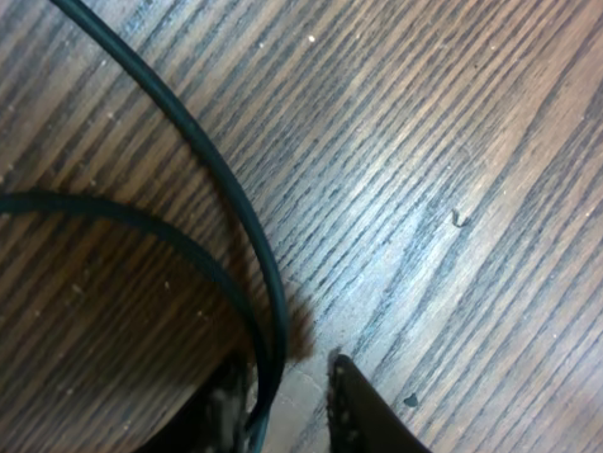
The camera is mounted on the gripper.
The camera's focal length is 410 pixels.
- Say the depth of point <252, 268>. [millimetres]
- approx. 93 millimetres
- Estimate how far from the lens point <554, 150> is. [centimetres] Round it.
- approx. 11 centimetres
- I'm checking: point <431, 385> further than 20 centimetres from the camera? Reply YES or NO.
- NO
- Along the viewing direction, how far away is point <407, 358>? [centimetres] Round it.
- approx. 11 centimetres
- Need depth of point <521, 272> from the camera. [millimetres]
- approx. 114 millimetres
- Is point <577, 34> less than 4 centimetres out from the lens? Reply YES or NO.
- NO
